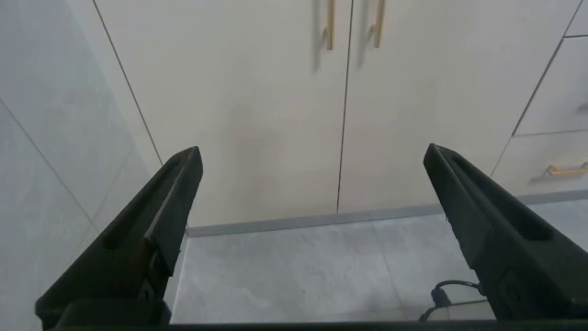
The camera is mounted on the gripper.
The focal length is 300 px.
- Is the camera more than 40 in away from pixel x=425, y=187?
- No.
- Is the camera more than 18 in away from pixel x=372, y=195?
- Yes.
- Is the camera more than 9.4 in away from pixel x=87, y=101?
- Yes.
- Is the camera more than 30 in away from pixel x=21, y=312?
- No.
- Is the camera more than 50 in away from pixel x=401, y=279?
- No.
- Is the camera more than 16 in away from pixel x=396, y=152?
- Yes.
